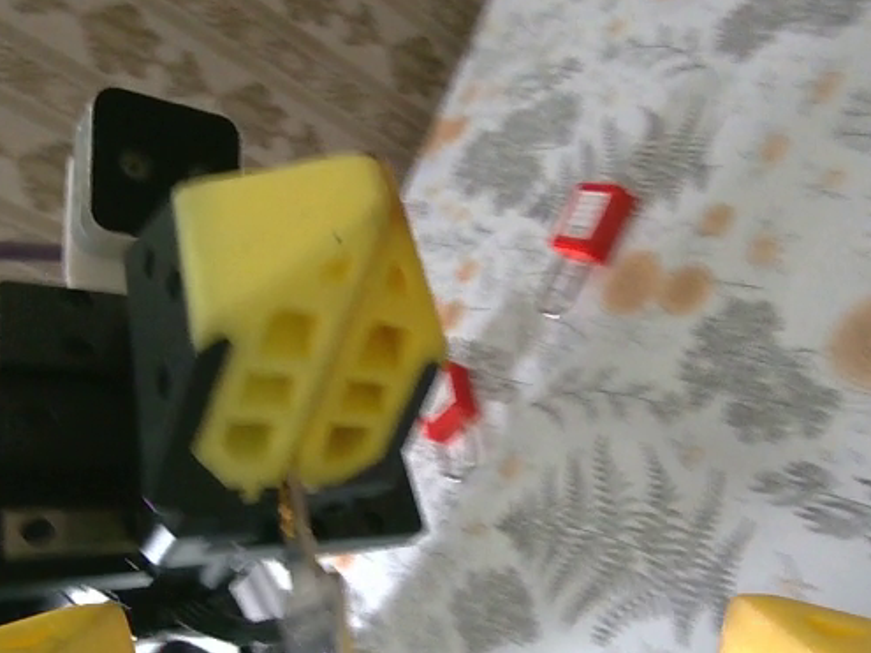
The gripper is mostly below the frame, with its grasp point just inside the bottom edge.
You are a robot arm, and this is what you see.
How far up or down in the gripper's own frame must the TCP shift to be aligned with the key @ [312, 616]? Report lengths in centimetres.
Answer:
2.3 down
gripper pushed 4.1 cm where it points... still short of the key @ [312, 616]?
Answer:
nope
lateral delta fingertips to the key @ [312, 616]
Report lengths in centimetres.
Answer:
2.1 left
